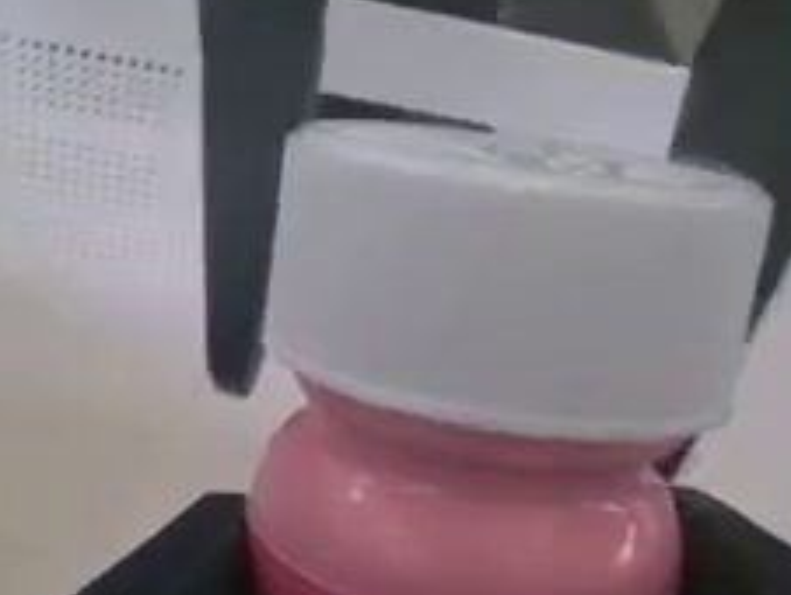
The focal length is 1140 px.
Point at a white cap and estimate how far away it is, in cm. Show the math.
Pixel: (512, 292)
Endpoints: (276, 252), (747, 319)
Size in the image = √((747 - 276)² + (319 - 252)²) = 476 px
True size ≈ 3.7 cm
Distance = focal length × true size / size in the image = 1140 × 3.7 / 476 = 8.9 cm
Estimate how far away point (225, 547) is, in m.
0.096
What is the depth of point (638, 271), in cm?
8.1
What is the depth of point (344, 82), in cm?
30.5
